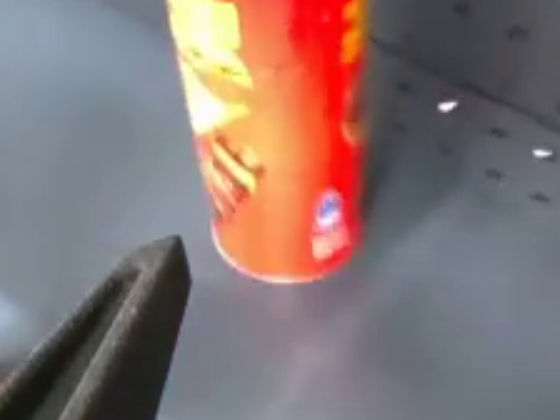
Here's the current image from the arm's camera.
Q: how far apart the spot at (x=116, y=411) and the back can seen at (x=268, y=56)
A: It's about 19.7 centimeters.
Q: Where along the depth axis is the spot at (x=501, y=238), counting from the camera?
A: About 38.5 centimeters.
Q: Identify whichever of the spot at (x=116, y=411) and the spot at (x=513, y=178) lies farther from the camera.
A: I think the spot at (x=513, y=178).
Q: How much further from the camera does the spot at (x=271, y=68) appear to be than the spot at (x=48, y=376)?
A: Estimated 18.6 centimeters.
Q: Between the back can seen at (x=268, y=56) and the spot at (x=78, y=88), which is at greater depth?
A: The farther one is the spot at (x=78, y=88).
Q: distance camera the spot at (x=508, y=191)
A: It's 39.1 centimeters away.
